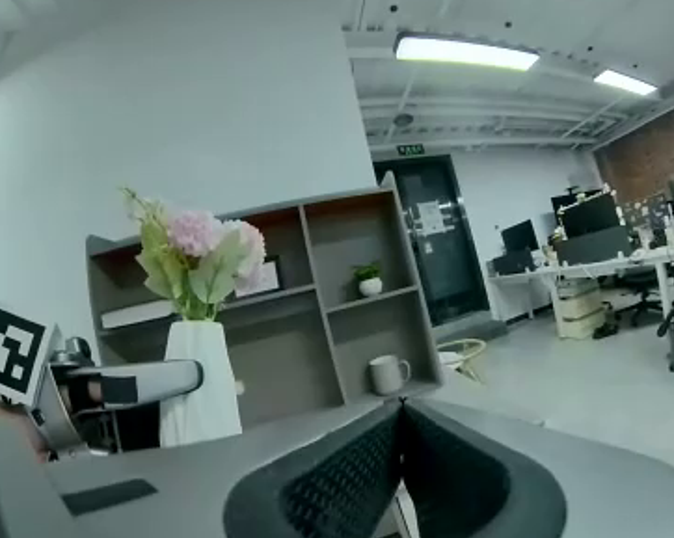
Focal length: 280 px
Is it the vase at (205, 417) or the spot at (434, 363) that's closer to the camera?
The closer one is the vase at (205, 417).
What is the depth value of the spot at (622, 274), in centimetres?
It's 187.1 cm away.
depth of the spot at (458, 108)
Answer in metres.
2.623 m from the camera.
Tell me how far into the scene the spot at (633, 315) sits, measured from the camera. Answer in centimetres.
Approximately 173.1 cm.
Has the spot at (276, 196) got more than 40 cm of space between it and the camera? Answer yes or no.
Yes
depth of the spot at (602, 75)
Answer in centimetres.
About 162.1 cm.
